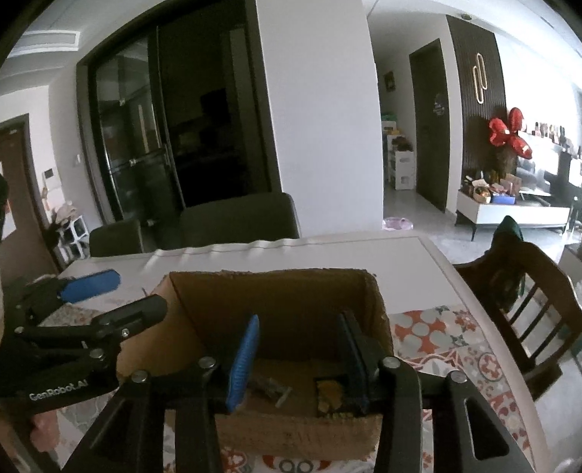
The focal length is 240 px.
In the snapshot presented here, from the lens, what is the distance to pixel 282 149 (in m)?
1.252

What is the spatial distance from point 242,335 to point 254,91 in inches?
56.64

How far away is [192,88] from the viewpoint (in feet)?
4.103

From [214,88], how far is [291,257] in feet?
4.457

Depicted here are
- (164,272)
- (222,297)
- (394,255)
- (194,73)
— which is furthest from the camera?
(194,73)

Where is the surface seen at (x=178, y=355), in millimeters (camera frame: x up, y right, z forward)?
(-146, -143, 244)

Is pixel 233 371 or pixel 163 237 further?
pixel 163 237

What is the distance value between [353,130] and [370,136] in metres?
0.105

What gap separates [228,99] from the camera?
4.318ft

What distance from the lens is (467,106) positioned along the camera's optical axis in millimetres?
1545

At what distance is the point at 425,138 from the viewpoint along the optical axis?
259.9 centimetres

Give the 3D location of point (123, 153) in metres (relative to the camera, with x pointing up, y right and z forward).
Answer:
(0.672, -1.301, 1.412)

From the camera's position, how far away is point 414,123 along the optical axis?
278.8cm

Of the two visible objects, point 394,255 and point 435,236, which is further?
point 435,236

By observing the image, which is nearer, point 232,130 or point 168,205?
point 232,130

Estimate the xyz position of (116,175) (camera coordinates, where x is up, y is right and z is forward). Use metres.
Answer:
(0.522, -1.420, 1.493)

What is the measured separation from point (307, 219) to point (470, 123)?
196.5cm

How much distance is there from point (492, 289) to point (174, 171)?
1.773 meters

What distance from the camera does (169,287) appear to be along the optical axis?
0.251 meters

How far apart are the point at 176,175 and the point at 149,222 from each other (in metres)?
0.503

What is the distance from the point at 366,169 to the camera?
4.150ft

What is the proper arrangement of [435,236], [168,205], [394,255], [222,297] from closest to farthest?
[222,297] → [394,255] → [168,205] → [435,236]

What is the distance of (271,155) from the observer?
1.267m
